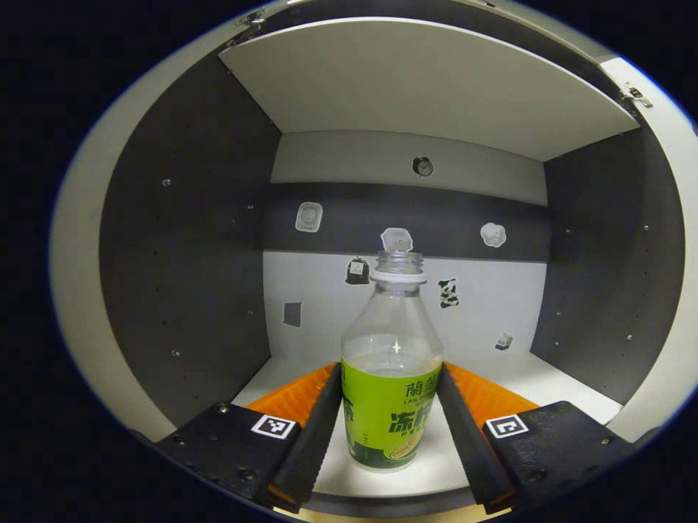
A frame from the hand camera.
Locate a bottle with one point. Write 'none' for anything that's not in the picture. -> (390,378)
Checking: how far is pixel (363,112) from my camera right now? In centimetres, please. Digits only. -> 26.4
